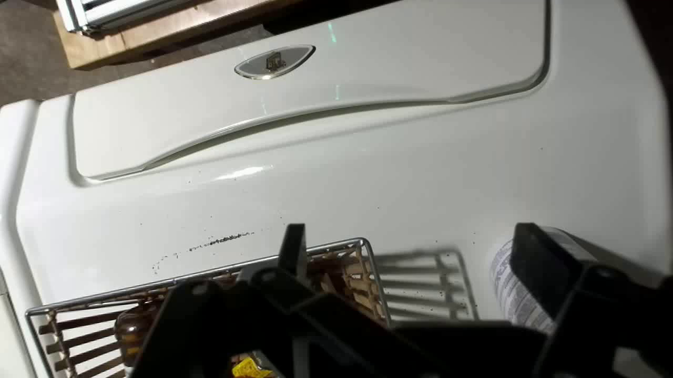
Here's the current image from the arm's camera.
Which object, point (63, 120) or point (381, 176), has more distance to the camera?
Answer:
point (63, 120)
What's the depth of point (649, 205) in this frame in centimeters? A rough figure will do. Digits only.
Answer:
33
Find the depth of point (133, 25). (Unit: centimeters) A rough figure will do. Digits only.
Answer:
52
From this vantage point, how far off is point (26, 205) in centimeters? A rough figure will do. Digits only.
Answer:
45
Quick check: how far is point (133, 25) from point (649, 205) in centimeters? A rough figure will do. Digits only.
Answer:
62
